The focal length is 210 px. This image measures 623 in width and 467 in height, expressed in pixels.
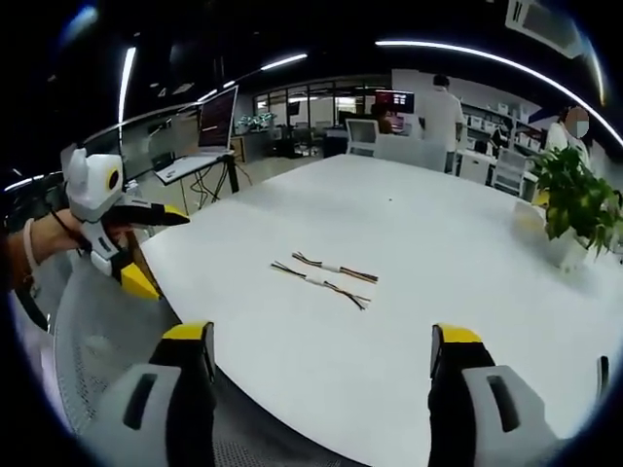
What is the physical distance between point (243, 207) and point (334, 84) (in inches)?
230.10

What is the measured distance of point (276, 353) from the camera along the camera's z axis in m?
0.223

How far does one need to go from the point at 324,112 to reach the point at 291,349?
236.30 inches

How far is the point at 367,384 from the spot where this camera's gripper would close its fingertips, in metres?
0.133

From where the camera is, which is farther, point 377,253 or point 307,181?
point 307,181

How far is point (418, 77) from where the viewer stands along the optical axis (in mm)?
3631

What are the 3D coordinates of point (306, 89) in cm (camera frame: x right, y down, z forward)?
(-35.6, -423.0, 484.7)

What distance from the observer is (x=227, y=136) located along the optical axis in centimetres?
60.5

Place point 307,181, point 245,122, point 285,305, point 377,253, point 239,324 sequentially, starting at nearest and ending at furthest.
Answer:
1. point 239,324
2. point 285,305
3. point 377,253
4. point 307,181
5. point 245,122

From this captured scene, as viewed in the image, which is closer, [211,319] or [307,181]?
[211,319]

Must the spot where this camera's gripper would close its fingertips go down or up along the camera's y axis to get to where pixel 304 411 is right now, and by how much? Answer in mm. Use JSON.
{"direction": "down", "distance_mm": 131}

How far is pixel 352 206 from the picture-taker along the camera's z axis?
1.878 feet

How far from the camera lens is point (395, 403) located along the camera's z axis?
0.158 meters

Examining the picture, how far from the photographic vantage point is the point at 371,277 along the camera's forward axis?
0.333 metres

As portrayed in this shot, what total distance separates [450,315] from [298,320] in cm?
22.8

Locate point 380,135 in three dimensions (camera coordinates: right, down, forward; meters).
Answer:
(0.384, -0.626, 1.132)

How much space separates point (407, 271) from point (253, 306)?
26.5 centimetres

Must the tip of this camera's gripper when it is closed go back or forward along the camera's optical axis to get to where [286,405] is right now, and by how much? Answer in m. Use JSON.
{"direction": "forward", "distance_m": 0.037}

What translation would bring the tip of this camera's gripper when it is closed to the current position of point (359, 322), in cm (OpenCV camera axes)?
(4.5, 6.3, 13.3)

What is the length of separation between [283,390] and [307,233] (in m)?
0.329

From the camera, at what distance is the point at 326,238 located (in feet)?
1.442

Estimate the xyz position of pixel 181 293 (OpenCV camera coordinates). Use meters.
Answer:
(-0.247, 0.103, 0.301)

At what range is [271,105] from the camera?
5.227 meters

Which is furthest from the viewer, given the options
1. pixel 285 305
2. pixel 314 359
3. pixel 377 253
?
pixel 377 253

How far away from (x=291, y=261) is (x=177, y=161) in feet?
2.414

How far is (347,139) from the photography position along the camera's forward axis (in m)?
4.056
